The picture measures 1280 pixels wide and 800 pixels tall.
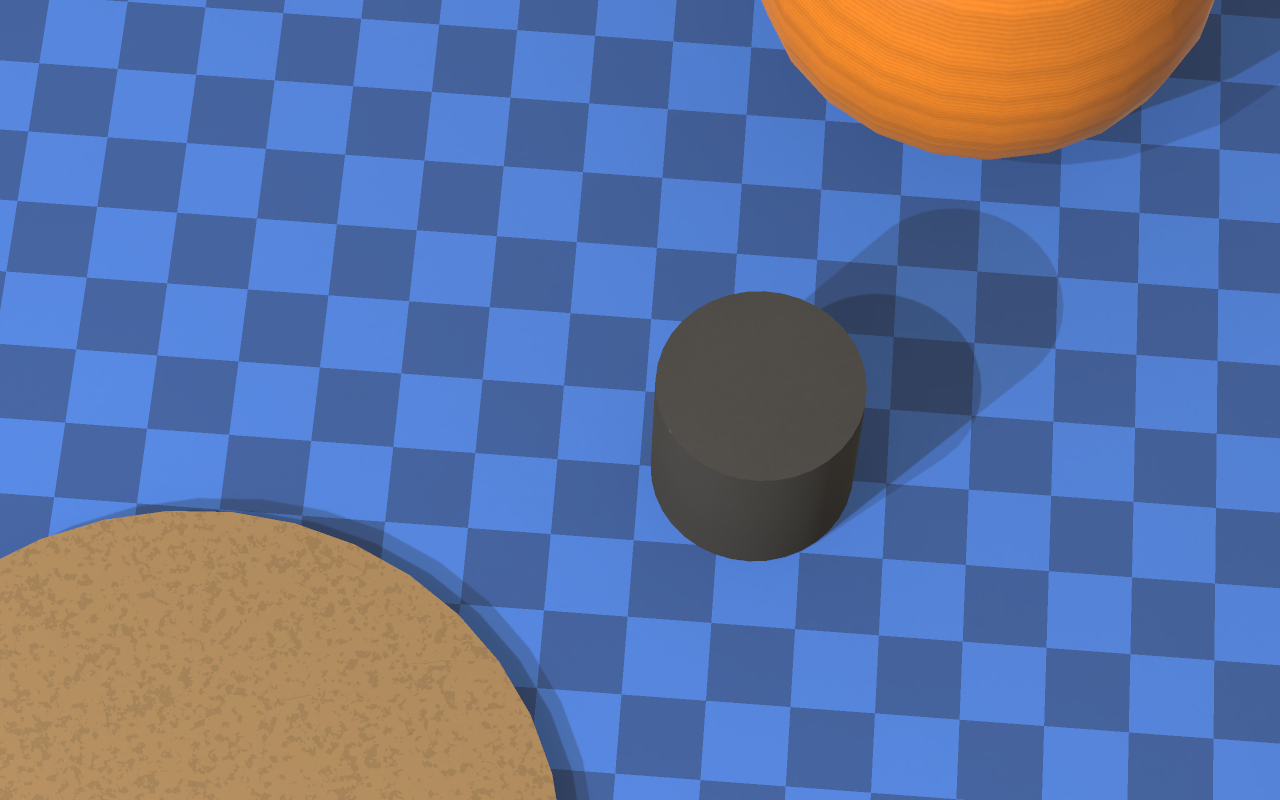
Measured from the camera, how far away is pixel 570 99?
1.910 ft

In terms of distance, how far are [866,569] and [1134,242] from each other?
6.4 cm

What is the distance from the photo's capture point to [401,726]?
0.535 meters

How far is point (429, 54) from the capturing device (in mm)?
585

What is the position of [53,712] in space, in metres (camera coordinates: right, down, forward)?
(-0.077, 0.041, 0.535)

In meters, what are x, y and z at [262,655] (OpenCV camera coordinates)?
(-0.050, 0.034, 0.539)

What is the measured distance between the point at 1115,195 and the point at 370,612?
0.122m

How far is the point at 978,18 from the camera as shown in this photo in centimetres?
53.3

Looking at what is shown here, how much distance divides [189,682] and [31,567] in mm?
27

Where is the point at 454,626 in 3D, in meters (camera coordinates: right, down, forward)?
(-0.025, 0.030, 0.542)

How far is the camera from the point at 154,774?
532 millimetres

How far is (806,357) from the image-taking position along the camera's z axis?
1.758 feet

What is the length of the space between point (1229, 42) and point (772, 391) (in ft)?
0.330

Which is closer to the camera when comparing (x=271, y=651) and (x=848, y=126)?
(x=271, y=651)

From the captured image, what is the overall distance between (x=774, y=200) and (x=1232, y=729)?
0.325 ft

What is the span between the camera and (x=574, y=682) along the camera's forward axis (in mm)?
543

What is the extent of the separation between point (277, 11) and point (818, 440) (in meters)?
0.112

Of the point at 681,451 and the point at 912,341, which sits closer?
the point at 681,451

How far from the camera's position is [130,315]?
1.855 ft

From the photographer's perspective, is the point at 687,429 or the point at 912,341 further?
the point at 912,341

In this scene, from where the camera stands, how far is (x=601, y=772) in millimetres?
538
